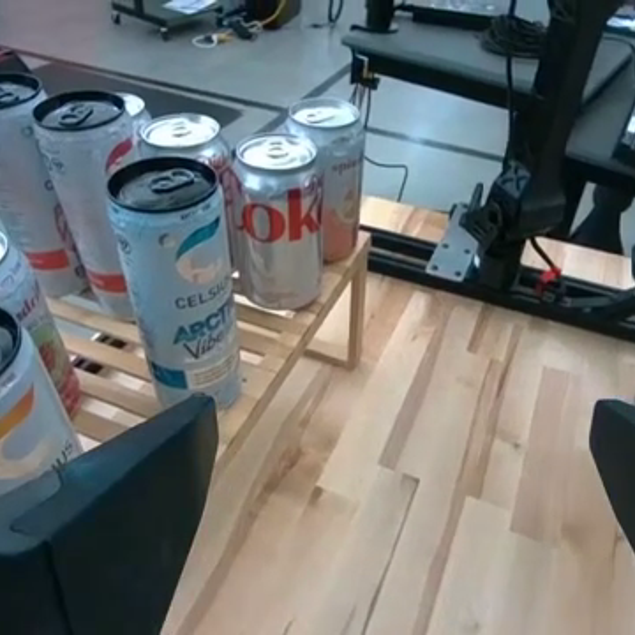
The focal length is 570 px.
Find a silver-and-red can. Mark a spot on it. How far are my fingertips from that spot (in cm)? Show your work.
Where the fingertips would meet: at (407, 422), depth: about 11.0 cm
Silver-and-red can: at (323, 120), depth: about 42.6 cm
Ahead = object depth - fingertip depth = 42.6 - 11.0 = 31.6 cm
Right of the fingertips: about -3.3 cm
Down from the fingertips: about -17.0 cm
Straight-line distance = sqrt(ahead^2 + right^2 + down^2) = sqrt(31.6^2 + (-3.3)^2 + (-17.0)^2) = 36.0 cm
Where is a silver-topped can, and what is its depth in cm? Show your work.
Location: (166, 200)
Edges: (130, 288), (230, 277)
Size in pixels = sqrt((230 - 130)^2 + (288 - 277)^2) = 101 px
Physical size: about 5.2 cm
Distance from the camera = focal length * physical size / size in pixels = 570 * 5.2 / 101 = 29.3 cm
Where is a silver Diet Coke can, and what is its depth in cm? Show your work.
Location: (276, 157)
Edges: (278, 133), (283, 307)
Size in pixels = sqrt((283 - 278)^2 + (307 - 133)^2) = 174 px
Physical size: about 12.7 cm
Distance from the camera = focal length * physical size / size in pixels = 570 * 12.7 / 174 = 41.6 cm
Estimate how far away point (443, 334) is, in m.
0.69
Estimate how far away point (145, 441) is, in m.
0.08
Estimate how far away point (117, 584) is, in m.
0.07
